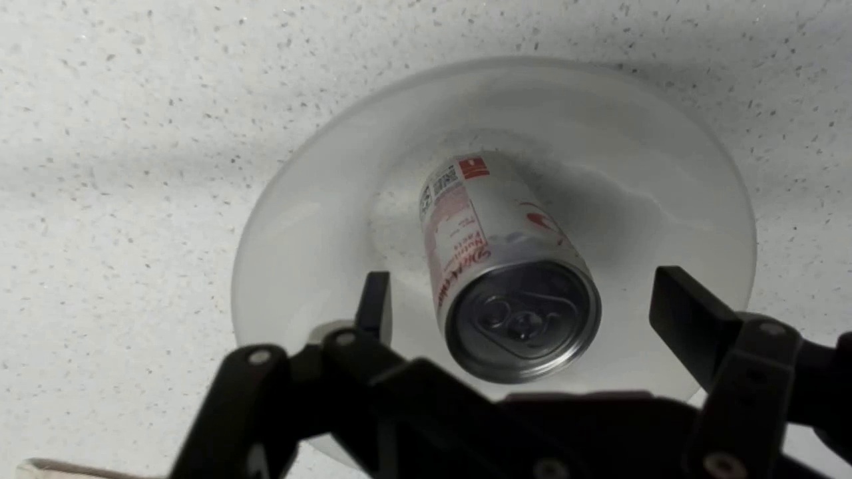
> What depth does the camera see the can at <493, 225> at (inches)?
6.9 inches
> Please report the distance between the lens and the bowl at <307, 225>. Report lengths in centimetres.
19.6 centimetres
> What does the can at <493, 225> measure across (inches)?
2.0 inches
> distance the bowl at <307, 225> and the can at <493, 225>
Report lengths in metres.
0.075 metres
